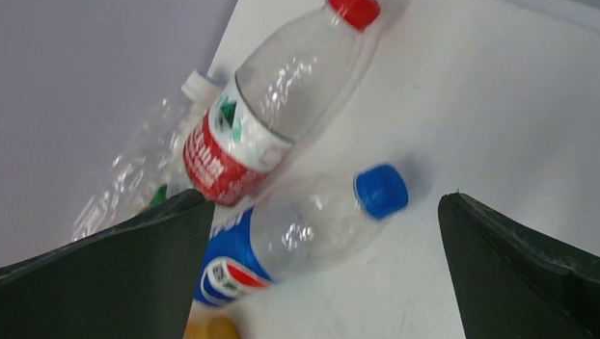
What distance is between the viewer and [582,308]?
65mm

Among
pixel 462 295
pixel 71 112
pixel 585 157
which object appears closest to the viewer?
pixel 462 295

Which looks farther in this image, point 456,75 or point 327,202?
point 327,202

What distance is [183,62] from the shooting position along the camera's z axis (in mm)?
385

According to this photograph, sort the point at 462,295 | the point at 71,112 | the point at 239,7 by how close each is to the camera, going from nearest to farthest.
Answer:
the point at 462,295
the point at 71,112
the point at 239,7

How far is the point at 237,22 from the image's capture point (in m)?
0.377

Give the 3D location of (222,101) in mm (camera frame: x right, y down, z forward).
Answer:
(-54, -48, 298)

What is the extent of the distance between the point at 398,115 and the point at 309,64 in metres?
0.066

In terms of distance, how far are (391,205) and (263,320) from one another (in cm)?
16.0

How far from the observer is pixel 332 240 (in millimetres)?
277

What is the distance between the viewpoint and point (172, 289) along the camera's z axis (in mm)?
119

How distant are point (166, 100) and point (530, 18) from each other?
297mm

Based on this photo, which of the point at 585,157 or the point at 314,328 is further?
the point at 314,328

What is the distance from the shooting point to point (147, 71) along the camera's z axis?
36.9 cm

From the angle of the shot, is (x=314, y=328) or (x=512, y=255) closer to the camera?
(x=512, y=255)

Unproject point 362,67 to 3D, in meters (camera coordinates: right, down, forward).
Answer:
(0.042, -0.069, 0.276)

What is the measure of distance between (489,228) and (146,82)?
33.9 centimetres

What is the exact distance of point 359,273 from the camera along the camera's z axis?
0.279 m

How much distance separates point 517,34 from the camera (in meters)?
0.219

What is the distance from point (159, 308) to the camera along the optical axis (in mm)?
111

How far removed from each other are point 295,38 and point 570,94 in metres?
0.163

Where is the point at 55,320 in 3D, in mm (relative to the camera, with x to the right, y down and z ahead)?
(-39, 24, 71)

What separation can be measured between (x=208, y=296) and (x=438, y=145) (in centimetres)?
18.6
